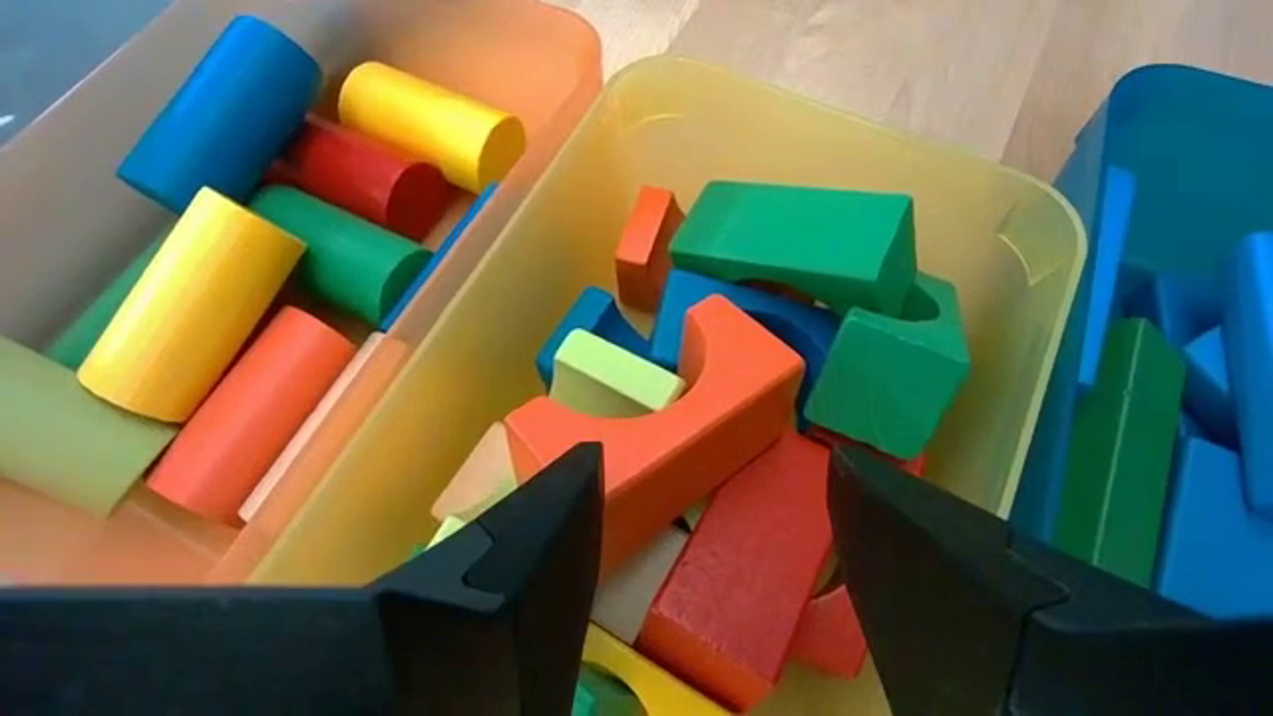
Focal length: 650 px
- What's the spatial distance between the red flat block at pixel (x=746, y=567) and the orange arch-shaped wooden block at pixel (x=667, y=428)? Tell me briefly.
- Around 1.6 inches.
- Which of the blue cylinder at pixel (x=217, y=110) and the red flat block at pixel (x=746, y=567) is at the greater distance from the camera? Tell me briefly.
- I think the blue cylinder.
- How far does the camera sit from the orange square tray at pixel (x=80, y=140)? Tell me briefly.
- Somewhere near 7.1 inches.
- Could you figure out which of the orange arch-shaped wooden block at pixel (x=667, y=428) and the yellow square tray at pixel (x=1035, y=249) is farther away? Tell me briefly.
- The yellow square tray is further.
